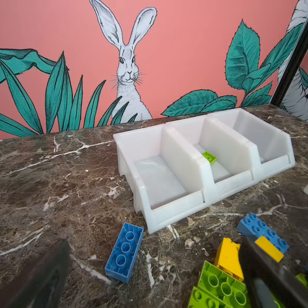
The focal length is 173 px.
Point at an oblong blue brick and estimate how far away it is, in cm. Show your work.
Location: (124, 253)
Edges: (113, 248), (136, 256)
Size in pixels = sqrt((136 - 113)**2 + (256 - 248)**2) = 24 px
Actual size ~ 3.5 cm
Depth = focal length * actual size / size in pixels = 173 * 3.5 / 24 = 25.2 cm
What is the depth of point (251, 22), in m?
0.555
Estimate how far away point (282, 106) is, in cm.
77.0
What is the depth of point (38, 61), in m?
0.417
